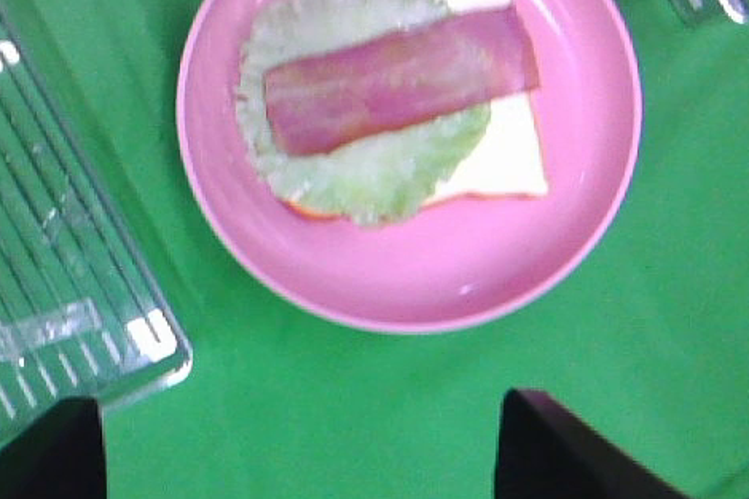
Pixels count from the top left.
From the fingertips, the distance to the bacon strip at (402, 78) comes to 26.2 centimeters.
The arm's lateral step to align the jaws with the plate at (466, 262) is 8.5 centimeters right.
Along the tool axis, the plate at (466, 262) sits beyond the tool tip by 25.1 centimeters.
